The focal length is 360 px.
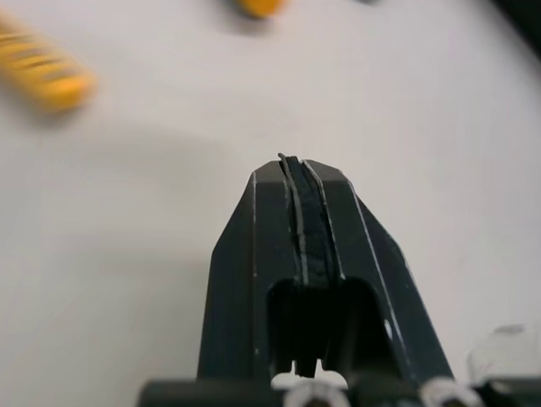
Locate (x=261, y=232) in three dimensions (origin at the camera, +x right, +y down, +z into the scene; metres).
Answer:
(-0.002, 0.005, 0.063)

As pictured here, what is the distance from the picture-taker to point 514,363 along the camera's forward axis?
0.14m

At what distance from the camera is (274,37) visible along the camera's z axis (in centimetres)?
18.8

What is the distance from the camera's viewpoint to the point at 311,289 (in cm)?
5.7

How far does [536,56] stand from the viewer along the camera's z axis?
0.22m

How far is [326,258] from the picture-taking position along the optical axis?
0.06 meters

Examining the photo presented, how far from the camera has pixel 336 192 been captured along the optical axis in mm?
70

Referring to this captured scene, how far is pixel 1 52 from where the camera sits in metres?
0.14

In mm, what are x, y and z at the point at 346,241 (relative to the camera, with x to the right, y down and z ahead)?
(13, 7, 62)

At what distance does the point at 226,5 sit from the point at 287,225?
173mm

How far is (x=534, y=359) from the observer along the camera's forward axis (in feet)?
0.45

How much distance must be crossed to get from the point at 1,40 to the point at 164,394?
161 millimetres

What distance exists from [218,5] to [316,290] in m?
0.18

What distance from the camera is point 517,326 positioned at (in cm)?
14.3

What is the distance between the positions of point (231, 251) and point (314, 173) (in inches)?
1.02

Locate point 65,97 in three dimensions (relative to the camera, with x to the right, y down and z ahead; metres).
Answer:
(-0.080, -0.041, 0.139)
